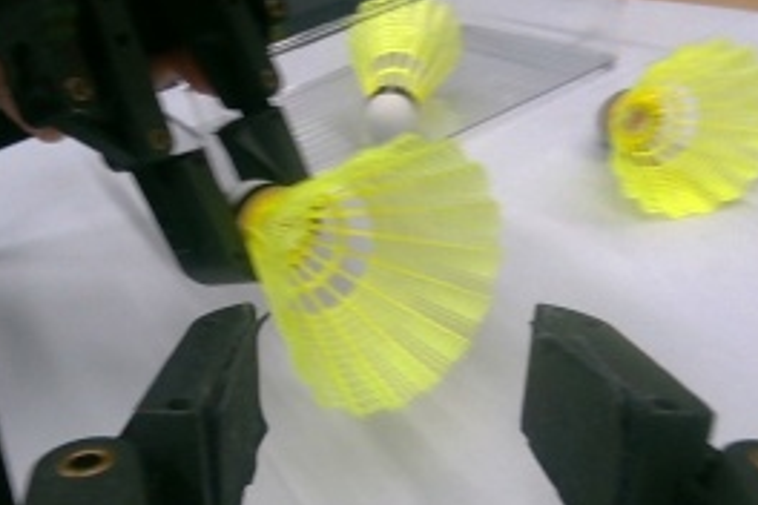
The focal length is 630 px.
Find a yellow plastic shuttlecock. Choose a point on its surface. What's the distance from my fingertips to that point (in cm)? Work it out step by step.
Where the fingertips would meet: at (392, 374), depth ≈ 11.2 cm
Yellow plastic shuttlecock: at (696, 116), depth ≈ 25.1 cm
Forward = object depth - fingertip depth = 25.1 - 11.2 = 13.9 cm
Right of the fingertips ≈ 13.4 cm
Down from the fingertips ≈ -9.7 cm
Total distance = √(forward² + right² + down²) = √(13.9² + 13.4² + (-9.7)²) = 21.6 cm
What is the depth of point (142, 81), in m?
0.149
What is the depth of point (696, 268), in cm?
22.4
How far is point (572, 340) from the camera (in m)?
0.089
